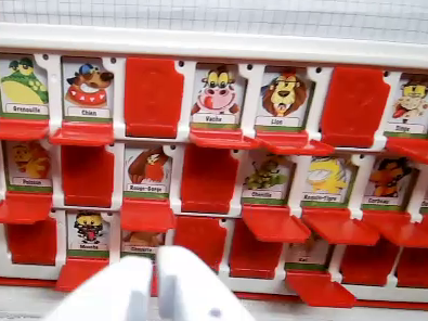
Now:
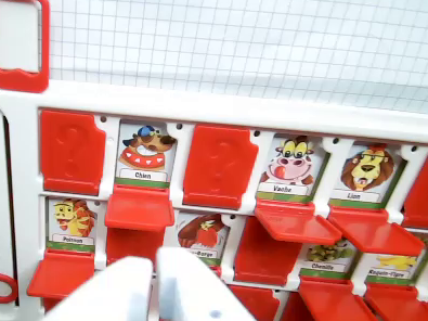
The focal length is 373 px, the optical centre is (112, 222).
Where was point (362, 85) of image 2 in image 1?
[266, 11]
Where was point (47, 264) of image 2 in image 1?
[8, 204]
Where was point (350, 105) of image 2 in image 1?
[259, 32]
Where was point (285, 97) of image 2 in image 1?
[201, 27]
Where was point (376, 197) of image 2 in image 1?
[297, 122]
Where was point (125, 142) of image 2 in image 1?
[68, 81]
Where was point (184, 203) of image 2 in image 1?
[127, 135]
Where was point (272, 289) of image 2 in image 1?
[218, 217]
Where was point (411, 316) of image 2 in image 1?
[339, 227]
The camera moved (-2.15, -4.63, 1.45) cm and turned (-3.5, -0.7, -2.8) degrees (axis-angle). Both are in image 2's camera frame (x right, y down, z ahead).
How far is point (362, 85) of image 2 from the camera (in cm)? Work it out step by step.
In image 1: (266, 11)
Lens distortion: small
With the camera's turn undone = (266, 11) rotated by (3.5, 0.7, 2.8) degrees = (288, -13)
Disparity in y = -13 - 85 = -98 px
Pixels from centre = -13 - 222 = -235 px
Depth = (focal length × move down - pixels from centre × move ahead) / disparity = (373 × (-4.63) - (-235) × 1.45) / (-98) = (-1726.99 - (-340.75)) / (-98) = -1386.24 / (-98) = 14.1 cm
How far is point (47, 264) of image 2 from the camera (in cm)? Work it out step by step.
In image 1: (8, 204)
Lens distortion: small
With the camera's turn undone = (8, 204) rotated by (3.5, 0.7, 2.8) degrees = (14, 176)
Disparity in y = 176 - 264 = -88 px
Pixels from centre = 176 - 222 = -46 px
Depth = (focal length × move down - pixels from centre × move ahead) / disparity = (373 × (-4.63) - (-46) × 1.45) / (-88) = (-1726.99 - (-66.7)) / (-88) = -1660.29 / (-88) = 18.9 cm
